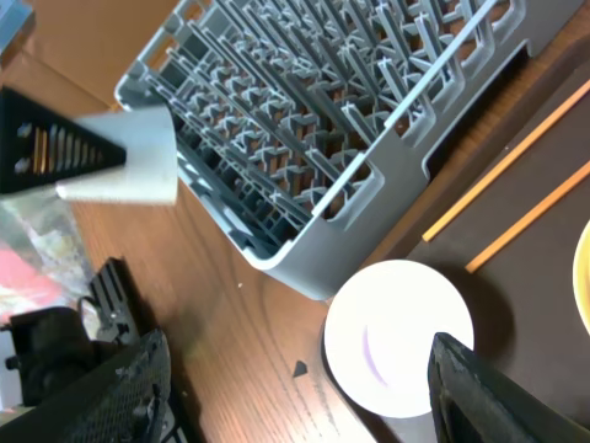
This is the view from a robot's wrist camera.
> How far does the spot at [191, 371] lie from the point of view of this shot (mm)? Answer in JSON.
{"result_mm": 476}
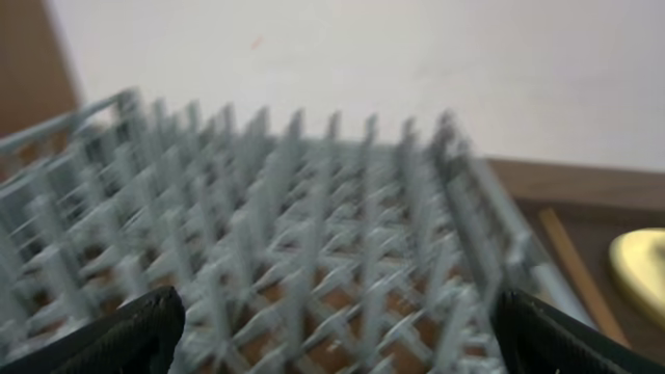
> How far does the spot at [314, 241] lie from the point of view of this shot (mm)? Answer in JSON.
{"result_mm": 350}
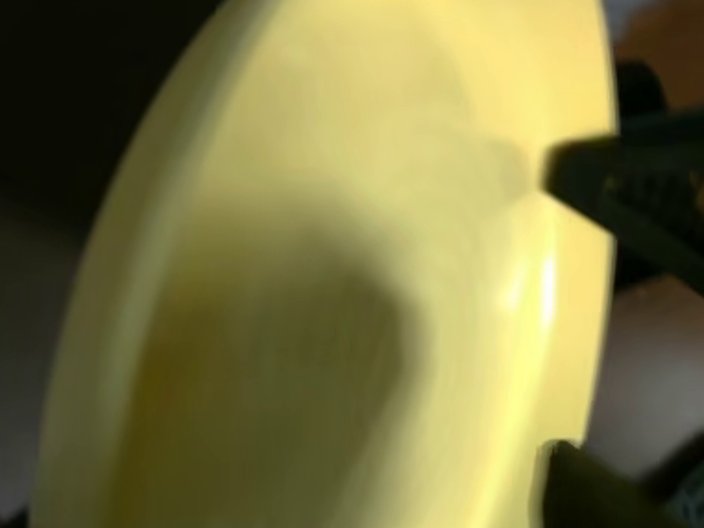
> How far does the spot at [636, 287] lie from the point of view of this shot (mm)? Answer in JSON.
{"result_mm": 543}
